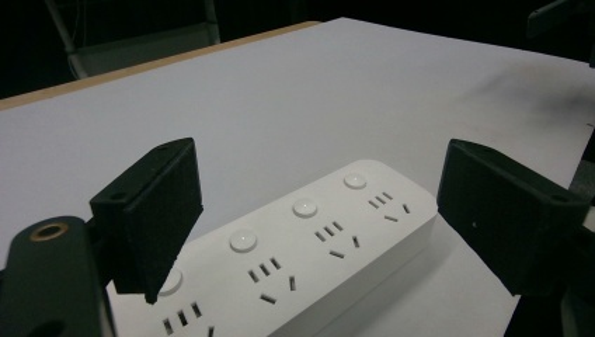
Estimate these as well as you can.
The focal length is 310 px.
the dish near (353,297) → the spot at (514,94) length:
No dish in this image
power strip pixel:
(309,238)
